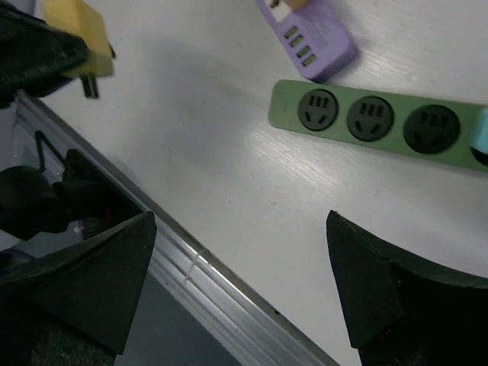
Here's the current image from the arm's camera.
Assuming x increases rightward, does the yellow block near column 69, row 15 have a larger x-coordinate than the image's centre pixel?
no
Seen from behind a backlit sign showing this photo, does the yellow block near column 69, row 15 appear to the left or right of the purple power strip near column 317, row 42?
right
